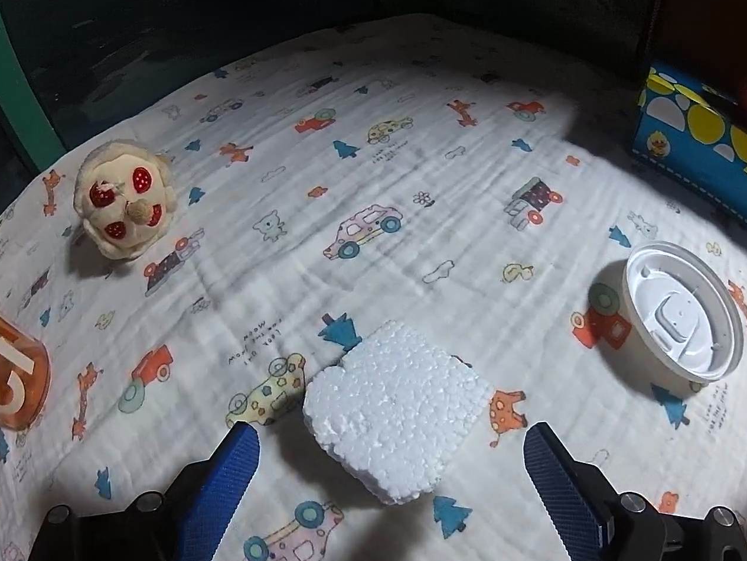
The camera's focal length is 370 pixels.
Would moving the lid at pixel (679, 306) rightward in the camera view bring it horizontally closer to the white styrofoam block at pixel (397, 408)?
no
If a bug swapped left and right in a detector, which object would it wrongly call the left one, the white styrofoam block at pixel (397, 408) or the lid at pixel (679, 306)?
the lid
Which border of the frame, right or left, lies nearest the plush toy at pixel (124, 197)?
left
